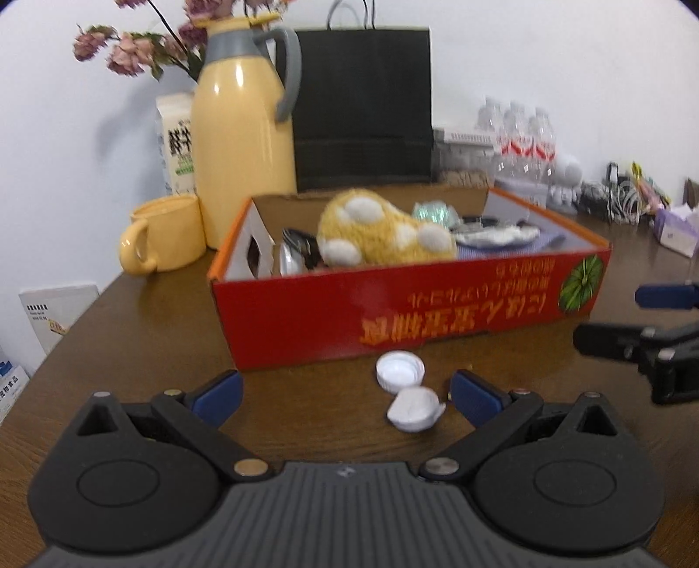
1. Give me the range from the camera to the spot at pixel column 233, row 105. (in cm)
32.2
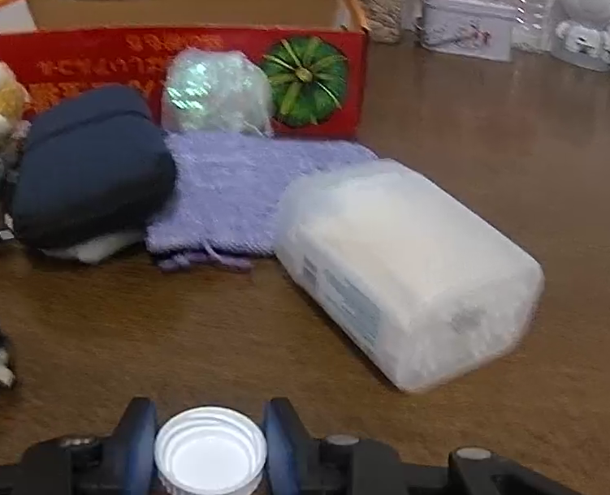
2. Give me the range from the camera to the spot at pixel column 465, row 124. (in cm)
43.5
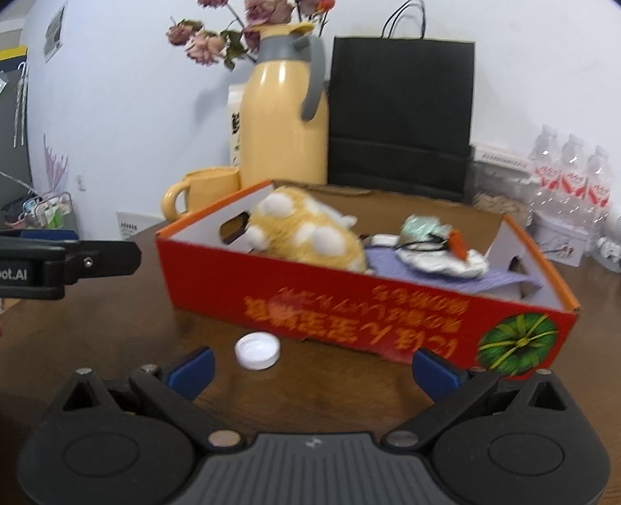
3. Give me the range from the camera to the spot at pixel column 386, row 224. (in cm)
39.5
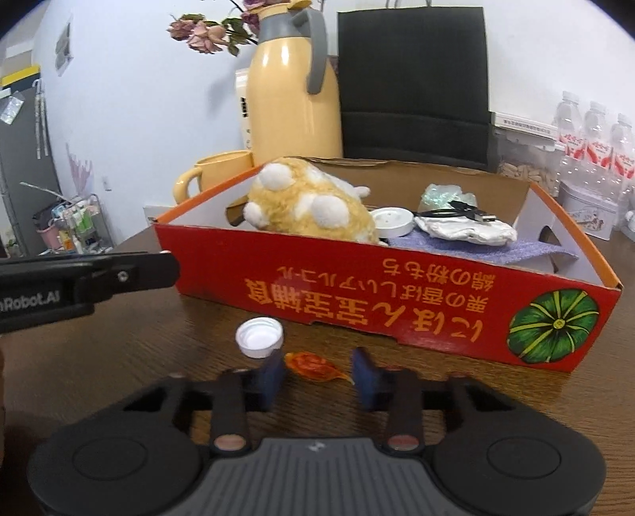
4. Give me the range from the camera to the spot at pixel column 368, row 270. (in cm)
15.5
